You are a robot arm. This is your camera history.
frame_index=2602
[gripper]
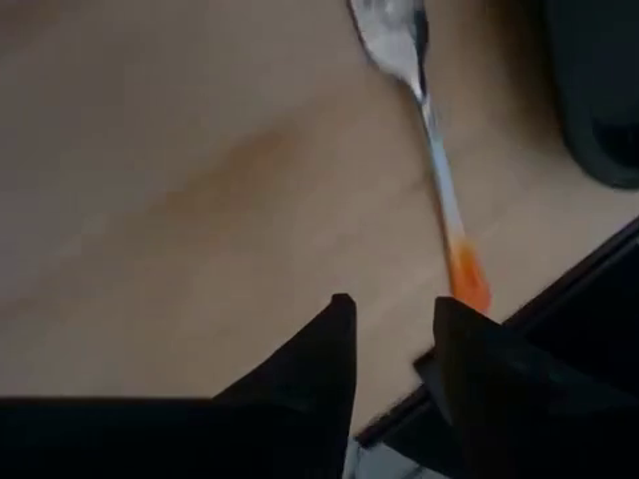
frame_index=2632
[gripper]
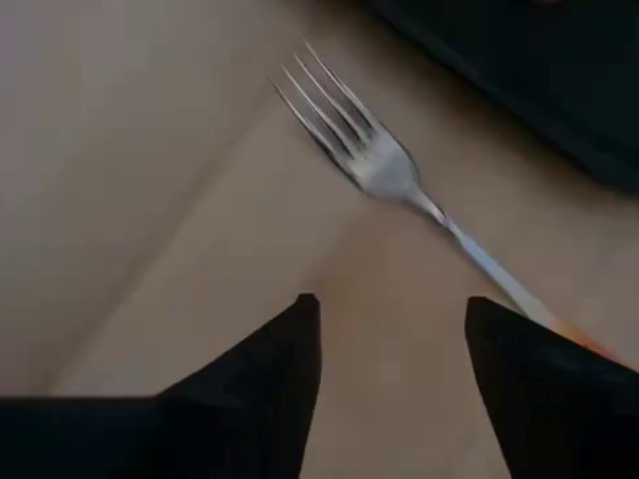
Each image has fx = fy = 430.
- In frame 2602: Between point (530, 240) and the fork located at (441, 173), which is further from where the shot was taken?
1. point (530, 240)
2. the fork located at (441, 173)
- 1.
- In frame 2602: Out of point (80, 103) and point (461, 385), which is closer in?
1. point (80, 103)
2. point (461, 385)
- 2.
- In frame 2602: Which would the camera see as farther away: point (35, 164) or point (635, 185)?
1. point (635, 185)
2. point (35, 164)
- 1.
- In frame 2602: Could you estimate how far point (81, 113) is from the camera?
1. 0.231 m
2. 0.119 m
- 2.
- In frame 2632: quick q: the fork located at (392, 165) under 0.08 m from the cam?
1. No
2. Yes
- 1.
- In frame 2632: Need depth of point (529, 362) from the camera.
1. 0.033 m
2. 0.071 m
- 2.
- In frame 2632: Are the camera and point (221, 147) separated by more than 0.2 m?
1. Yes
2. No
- 2.
